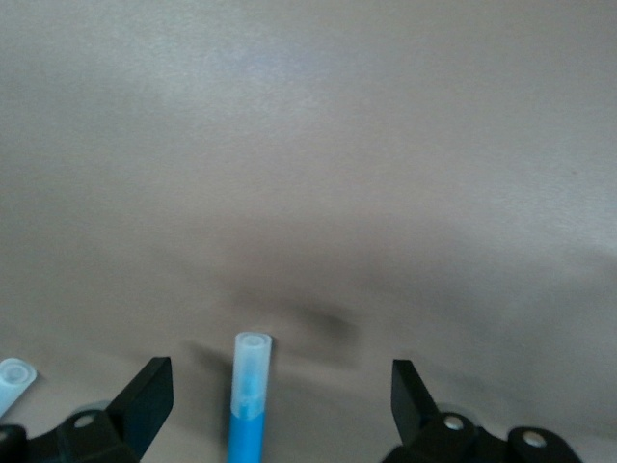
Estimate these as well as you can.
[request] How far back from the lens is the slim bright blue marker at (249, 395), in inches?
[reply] 6.6 inches
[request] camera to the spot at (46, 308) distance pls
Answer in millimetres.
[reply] 167 millimetres
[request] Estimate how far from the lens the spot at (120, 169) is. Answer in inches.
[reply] 6.1 inches
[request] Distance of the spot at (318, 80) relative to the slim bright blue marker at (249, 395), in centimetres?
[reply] 13.9 centimetres
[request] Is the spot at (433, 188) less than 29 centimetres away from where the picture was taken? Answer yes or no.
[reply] Yes
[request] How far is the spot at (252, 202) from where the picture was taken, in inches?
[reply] 6.2 inches
